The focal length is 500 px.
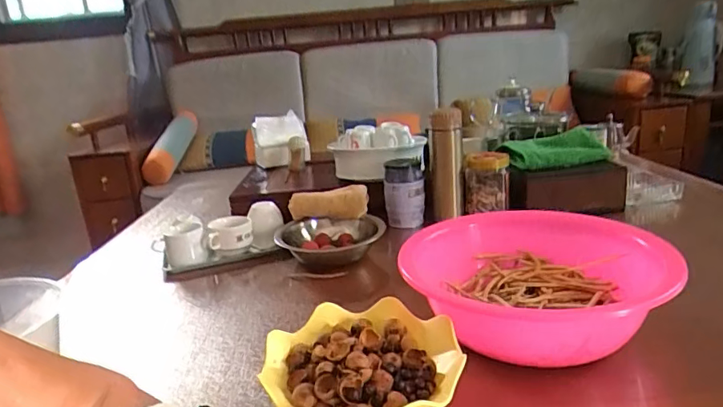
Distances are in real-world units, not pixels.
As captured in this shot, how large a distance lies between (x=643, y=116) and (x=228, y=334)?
84.38 inches

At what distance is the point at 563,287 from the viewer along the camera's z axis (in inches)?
26.10

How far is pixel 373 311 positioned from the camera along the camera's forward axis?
592 millimetres

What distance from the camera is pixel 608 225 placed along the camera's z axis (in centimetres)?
69.7

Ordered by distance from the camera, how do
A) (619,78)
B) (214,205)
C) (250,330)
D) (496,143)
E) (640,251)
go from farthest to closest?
(619,78)
(214,205)
(496,143)
(250,330)
(640,251)

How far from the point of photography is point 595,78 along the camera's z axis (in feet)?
8.476

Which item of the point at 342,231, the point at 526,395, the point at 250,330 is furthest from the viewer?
the point at 342,231

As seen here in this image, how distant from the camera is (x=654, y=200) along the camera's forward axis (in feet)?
3.483

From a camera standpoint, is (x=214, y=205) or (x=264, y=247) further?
(x=214, y=205)

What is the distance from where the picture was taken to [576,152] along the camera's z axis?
1.079m

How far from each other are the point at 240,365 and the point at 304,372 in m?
0.144

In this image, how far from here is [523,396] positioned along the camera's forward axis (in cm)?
50.4

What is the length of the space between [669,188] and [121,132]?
2.050m

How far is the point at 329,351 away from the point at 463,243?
318 millimetres

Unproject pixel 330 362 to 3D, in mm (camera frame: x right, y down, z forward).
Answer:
(-30, 157, 494)

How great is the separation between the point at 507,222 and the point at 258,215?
18.98 inches

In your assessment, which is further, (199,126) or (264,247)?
(199,126)

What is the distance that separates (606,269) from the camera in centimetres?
64.4

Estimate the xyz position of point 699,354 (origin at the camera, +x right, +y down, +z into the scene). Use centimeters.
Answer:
(37.0, 16.6, 55.0)

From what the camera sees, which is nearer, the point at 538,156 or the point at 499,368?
the point at 499,368

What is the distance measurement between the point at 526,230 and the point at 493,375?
281 mm

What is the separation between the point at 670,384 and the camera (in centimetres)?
50.9

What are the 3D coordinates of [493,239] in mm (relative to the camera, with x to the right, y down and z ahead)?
(200, 54, 759)
